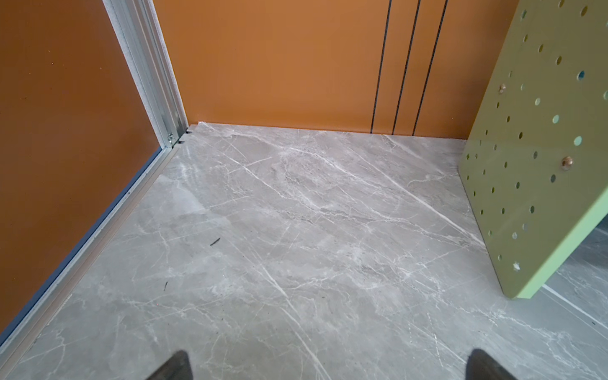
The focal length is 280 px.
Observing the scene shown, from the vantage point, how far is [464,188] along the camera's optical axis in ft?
1.145

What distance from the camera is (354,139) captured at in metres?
0.445

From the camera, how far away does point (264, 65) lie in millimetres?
450

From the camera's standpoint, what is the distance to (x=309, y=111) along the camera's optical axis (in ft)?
1.591

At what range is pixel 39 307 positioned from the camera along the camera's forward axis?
0.953 feet

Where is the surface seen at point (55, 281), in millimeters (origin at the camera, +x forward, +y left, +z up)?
(319, 260, -92)

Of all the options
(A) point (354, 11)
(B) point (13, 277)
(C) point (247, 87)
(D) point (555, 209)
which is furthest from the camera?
(C) point (247, 87)

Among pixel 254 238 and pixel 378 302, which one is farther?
pixel 254 238

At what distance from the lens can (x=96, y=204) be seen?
37.8 cm

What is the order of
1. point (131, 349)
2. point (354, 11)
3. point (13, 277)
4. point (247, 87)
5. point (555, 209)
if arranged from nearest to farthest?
point (555, 209)
point (131, 349)
point (13, 277)
point (354, 11)
point (247, 87)

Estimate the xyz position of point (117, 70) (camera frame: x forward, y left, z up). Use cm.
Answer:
(40.7, 24.4, 14.7)

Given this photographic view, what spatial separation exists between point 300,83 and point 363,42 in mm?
110

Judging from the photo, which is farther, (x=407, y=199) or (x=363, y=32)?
(x=363, y=32)

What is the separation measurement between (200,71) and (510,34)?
1.370 feet

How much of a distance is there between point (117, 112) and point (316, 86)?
28.0cm

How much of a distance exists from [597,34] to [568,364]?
8.82 inches

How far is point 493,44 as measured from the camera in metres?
0.387

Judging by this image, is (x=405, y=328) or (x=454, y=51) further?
(x=454, y=51)

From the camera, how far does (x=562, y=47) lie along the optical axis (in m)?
0.200

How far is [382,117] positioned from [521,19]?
0.230 metres

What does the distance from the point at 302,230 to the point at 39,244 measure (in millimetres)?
260

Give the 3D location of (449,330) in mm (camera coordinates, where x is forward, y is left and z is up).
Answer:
(220, -122, -110)

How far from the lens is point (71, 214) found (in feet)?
1.117
